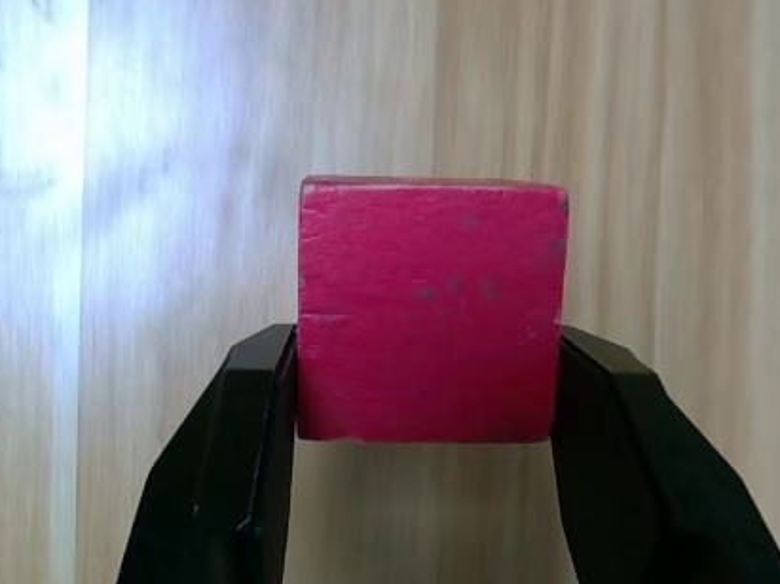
Let me know whether the bright red cube exceeds 20 millimeters in width. True or false?

True

